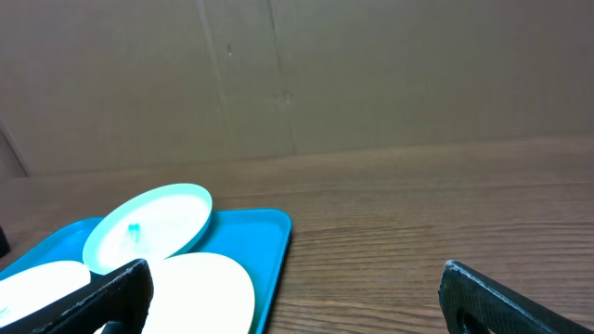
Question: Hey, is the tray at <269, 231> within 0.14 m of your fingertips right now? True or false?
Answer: false

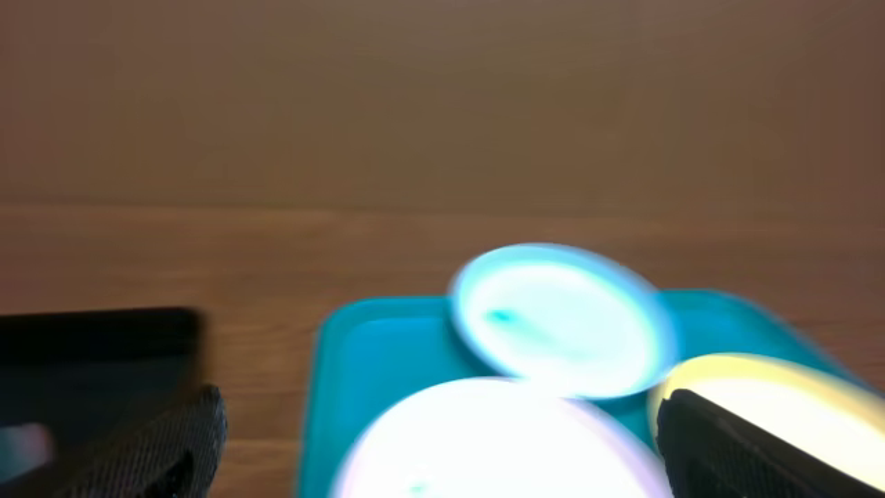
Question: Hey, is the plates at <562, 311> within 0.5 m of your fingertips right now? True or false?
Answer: true

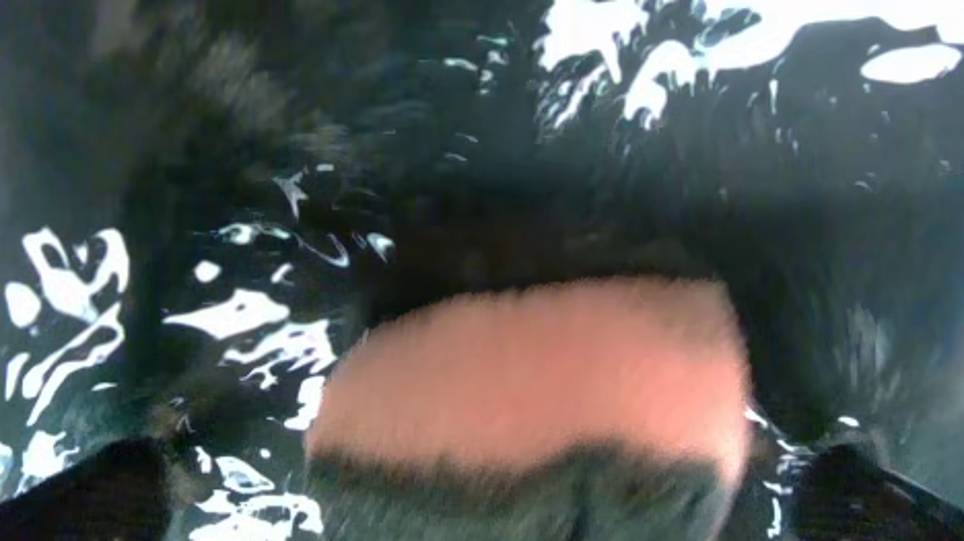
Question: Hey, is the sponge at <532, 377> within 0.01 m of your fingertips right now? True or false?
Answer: false

